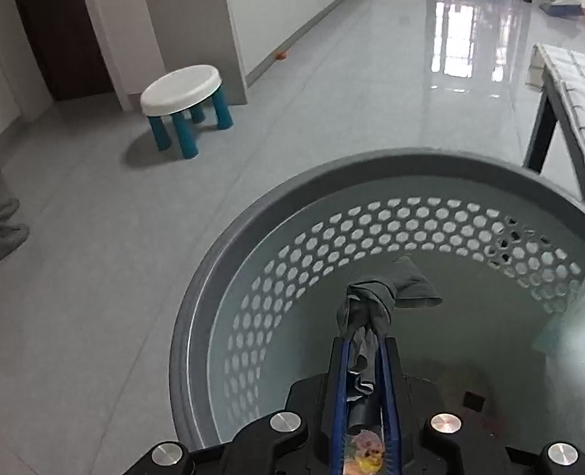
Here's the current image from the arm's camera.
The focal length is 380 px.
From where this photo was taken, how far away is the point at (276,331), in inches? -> Maybe 10.8 in.
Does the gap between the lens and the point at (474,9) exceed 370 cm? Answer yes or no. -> No
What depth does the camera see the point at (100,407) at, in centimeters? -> Its depth is about 65.2 cm.
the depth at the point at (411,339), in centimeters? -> 36.0 cm or so.
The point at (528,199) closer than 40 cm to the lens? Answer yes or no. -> Yes
